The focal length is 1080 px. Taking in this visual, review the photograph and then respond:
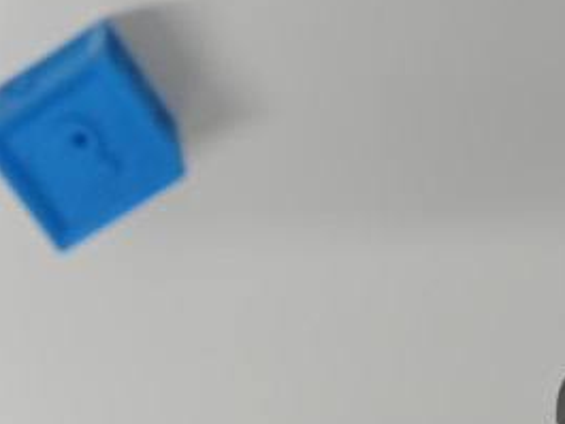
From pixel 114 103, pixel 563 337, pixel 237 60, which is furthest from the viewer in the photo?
pixel 563 337

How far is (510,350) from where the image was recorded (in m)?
0.466

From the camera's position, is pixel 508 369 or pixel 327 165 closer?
pixel 327 165

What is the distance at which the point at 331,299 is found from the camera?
44.7cm

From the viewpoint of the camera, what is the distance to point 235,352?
1.480 feet

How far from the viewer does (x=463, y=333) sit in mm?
460

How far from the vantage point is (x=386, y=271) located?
1.462 ft

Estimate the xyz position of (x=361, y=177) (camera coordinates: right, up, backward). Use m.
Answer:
(0.031, 0.014, -0.429)

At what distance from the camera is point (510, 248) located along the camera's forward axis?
0.448 metres

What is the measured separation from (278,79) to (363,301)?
10.0 centimetres

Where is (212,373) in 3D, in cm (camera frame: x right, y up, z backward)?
(-2.9, -6.7, -45.3)

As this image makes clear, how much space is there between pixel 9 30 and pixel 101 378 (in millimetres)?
150

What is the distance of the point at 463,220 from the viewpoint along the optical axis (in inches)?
17.36

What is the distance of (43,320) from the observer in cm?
43.5

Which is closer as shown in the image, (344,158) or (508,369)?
(344,158)

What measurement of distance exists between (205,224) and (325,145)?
0.185ft

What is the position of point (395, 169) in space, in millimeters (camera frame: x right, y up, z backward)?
(44, 17, -429)

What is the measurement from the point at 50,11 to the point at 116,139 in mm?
64

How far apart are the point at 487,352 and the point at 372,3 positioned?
15.6 cm

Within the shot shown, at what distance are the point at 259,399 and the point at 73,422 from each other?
7.8 centimetres

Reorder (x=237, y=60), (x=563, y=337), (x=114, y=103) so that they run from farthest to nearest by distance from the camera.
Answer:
1. (x=563, y=337)
2. (x=237, y=60)
3. (x=114, y=103)

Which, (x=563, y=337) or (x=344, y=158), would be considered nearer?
(x=344, y=158)

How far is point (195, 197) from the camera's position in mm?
423
